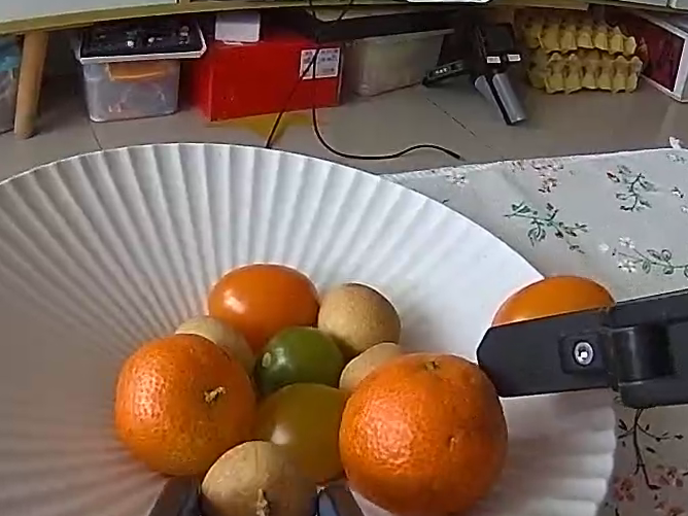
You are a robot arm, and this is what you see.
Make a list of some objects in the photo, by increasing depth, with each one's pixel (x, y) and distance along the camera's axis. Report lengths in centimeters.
green cherry tomato: [302, 419], 19.9 cm
green cherry tomato: [295, 354], 22.0 cm
red tomato: [260, 301], 23.5 cm
clear plastic storage box: [147, 88], 110.7 cm
red cardboard box: [274, 73], 113.0 cm
clear plastic storage box: [373, 65], 121.1 cm
yellow egg carton: [568, 52], 130.8 cm

